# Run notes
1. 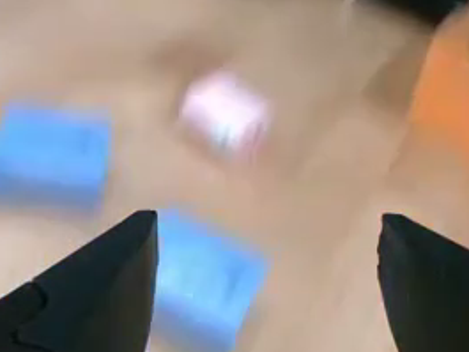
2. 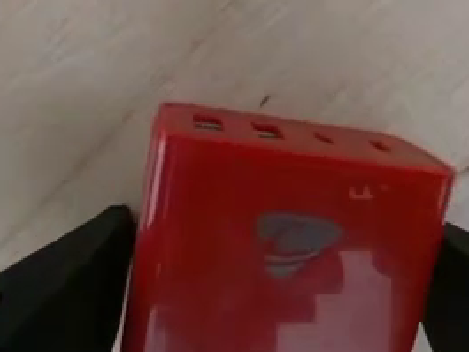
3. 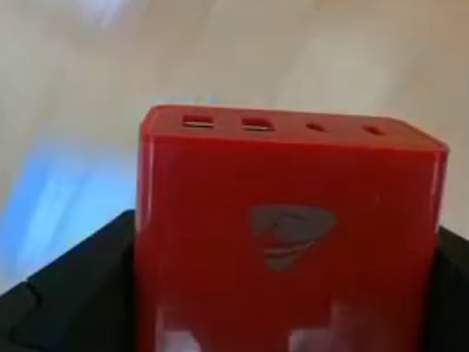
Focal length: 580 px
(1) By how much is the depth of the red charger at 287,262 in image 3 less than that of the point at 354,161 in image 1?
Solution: 11.9 inches
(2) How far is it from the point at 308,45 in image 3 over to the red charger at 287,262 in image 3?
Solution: approximately 8.2 inches
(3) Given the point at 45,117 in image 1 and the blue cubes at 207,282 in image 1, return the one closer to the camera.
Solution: the blue cubes at 207,282 in image 1
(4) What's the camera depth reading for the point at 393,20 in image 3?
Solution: approximately 11.4 inches
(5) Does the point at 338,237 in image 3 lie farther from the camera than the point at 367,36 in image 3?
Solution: no
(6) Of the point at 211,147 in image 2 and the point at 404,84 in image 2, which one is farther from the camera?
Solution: the point at 404,84 in image 2
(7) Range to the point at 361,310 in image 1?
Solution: approximately 11.7 inches
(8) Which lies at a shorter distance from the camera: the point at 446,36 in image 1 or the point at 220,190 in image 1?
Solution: the point at 220,190 in image 1
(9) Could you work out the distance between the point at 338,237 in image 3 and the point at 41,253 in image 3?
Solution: approximately 5.4 inches
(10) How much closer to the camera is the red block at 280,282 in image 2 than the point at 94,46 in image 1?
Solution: 12.8 inches
